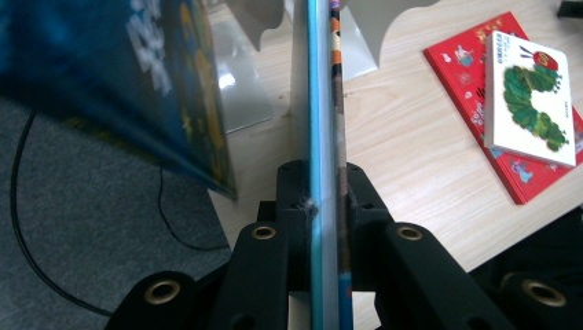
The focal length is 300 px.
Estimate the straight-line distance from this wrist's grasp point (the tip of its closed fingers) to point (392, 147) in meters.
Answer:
0.292

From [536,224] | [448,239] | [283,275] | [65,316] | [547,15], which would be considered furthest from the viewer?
[65,316]

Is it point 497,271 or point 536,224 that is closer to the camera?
point 536,224

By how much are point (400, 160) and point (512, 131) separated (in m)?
0.158

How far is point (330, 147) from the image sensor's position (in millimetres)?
84

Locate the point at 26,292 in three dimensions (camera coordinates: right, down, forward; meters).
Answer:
(-0.714, 0.346, 0.802)

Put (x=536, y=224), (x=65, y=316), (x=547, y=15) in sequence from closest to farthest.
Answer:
(x=536, y=224) → (x=547, y=15) → (x=65, y=316)

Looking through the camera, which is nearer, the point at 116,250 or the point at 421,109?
the point at 421,109

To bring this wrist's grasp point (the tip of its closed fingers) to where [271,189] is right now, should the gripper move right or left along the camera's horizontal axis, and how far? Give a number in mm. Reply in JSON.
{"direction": "left", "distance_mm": 32}

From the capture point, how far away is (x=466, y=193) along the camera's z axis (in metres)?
0.384

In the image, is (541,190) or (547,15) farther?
(547,15)

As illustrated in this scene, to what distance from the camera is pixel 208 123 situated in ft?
0.716

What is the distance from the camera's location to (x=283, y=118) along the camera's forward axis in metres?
0.357

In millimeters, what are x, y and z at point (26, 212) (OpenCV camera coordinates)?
(-750, 137, 840)

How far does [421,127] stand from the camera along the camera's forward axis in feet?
1.287

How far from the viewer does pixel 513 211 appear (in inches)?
15.39

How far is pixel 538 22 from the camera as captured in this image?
478 mm

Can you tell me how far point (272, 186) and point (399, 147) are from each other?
0.171m

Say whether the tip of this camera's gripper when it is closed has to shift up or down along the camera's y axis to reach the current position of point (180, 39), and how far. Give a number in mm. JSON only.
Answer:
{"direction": "up", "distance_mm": 79}

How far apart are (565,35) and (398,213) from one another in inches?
17.17

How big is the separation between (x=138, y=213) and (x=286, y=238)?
3.131 feet

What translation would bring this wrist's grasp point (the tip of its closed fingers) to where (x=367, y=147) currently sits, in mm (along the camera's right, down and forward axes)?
(86, -27, 258)

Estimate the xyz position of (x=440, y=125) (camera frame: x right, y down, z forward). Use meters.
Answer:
(0.202, -0.052, 0.398)

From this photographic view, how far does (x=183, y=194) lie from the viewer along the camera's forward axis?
36.76 inches

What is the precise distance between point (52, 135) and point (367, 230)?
43.55 inches

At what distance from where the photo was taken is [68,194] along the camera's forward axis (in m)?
0.870

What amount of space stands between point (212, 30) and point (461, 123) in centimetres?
34.8
